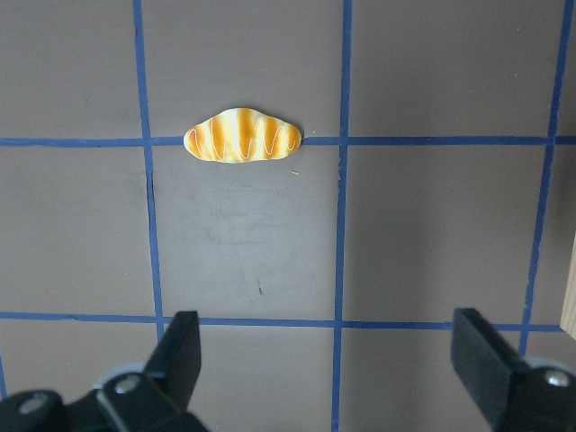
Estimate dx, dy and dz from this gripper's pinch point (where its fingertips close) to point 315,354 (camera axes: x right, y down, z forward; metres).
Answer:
(0.015, 0.148, 0.402)

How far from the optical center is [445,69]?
1.551 feet

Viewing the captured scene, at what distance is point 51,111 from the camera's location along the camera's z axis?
1.665ft

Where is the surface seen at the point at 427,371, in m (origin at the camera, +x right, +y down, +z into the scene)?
(0.176, 0.208, 0.557)

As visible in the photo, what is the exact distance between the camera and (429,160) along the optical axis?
0.496 meters

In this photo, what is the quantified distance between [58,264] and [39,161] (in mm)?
135

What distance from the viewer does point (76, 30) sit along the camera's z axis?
485 millimetres

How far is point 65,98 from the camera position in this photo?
503 millimetres

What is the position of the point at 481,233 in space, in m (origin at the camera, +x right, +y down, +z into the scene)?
(0.226, 0.023, 0.512)

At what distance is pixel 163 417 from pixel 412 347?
52.1 centimetres

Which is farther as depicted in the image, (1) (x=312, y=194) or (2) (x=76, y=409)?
(1) (x=312, y=194)

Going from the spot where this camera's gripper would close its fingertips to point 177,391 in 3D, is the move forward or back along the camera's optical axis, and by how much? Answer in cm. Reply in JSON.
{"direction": "back", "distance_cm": 4.3}

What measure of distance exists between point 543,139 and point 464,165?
0.300ft

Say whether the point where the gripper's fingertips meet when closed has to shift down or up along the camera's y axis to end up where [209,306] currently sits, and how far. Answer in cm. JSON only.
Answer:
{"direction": "down", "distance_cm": 8.2}

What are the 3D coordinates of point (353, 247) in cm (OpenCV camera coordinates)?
(7.2, 4.1, 52.5)

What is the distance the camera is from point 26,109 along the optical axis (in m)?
0.509

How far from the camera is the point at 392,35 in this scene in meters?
0.468

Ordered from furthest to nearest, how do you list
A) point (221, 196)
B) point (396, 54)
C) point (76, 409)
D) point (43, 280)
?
point (43, 280), point (221, 196), point (396, 54), point (76, 409)

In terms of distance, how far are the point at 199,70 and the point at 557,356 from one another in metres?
0.574

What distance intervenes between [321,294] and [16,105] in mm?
441

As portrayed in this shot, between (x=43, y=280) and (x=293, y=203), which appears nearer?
(x=293, y=203)

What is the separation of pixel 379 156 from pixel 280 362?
0.301m

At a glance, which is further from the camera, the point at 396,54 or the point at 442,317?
the point at 442,317

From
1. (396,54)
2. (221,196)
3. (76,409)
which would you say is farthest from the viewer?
(221,196)

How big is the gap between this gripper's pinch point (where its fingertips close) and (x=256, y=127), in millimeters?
343

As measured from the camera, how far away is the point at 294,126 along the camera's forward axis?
0.496 metres

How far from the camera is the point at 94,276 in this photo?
554 mm
